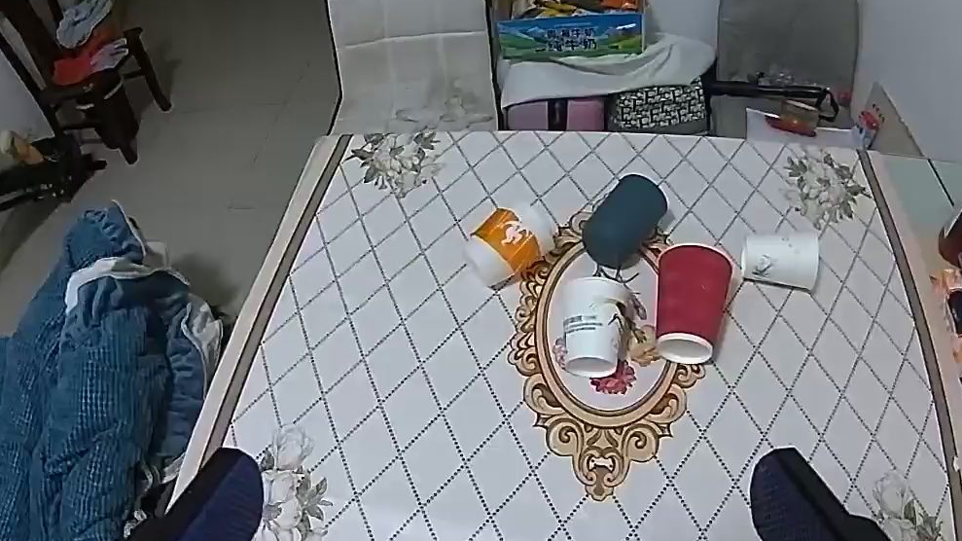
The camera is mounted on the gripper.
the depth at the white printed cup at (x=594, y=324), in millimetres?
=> From the viewpoint of this photo, the white printed cup at (x=594, y=324) is 621 millimetres away.
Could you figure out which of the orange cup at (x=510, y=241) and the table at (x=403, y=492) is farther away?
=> Comparing the orange cup at (x=510, y=241) with the table at (x=403, y=492), the object at greater depth is the orange cup.
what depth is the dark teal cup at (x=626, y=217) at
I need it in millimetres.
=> In camera coordinates, the dark teal cup at (x=626, y=217) has a depth of 705 millimetres.
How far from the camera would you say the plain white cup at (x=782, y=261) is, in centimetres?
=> The plain white cup at (x=782, y=261) appears at a camera distance of 66.3 centimetres.
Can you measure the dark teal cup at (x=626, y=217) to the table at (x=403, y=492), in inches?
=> Taking depth into account, the dark teal cup at (x=626, y=217) and the table at (x=403, y=492) are 15.9 inches apart.
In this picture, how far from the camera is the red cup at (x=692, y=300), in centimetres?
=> Relative to the camera, the red cup at (x=692, y=300) sits at a depth of 61.9 centimetres.
